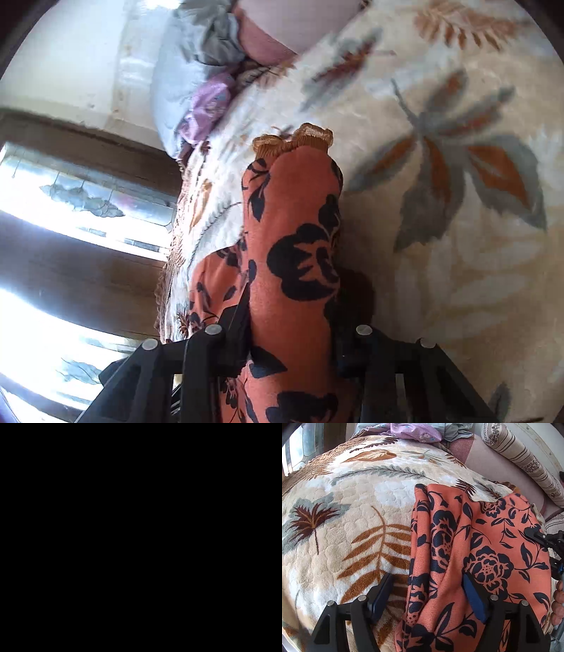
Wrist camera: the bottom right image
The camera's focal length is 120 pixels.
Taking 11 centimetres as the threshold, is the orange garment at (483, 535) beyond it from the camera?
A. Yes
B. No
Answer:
A
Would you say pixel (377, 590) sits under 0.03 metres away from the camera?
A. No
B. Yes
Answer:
A
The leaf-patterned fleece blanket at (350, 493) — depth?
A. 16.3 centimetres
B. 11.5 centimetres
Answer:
A
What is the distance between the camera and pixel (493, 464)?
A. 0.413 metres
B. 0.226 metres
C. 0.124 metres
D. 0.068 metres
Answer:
A
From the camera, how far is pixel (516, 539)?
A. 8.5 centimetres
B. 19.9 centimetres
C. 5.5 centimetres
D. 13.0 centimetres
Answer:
D
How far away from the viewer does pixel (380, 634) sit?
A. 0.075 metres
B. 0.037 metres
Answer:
A
